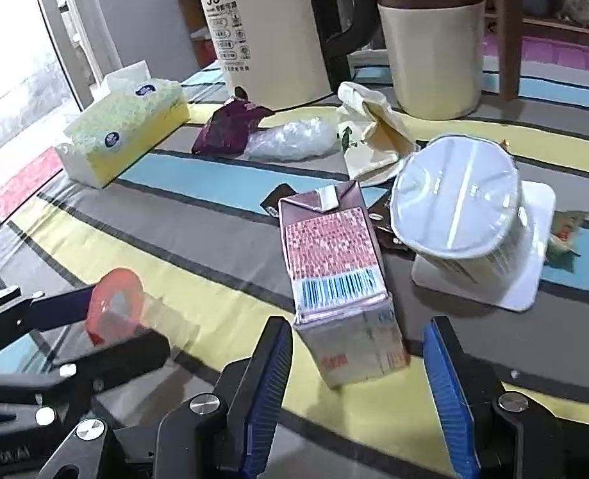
How far away does pixel 392,106 sit from the point where this was shot? Give it in millimeters. Leave out the unit. 327
Locate a strawberry milk carton with one point. 341,284
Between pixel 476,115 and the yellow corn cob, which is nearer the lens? yellow corn cob not visible
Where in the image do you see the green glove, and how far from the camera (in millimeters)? no green glove visible
What distance is pixel 66,144 from the camera at? Give it in millimeters. Leave out the unit. 353
Where in the image do you see a white instant-noodle cup, and how far from the camera (in millimeters)? 457,210, 124 millimetres
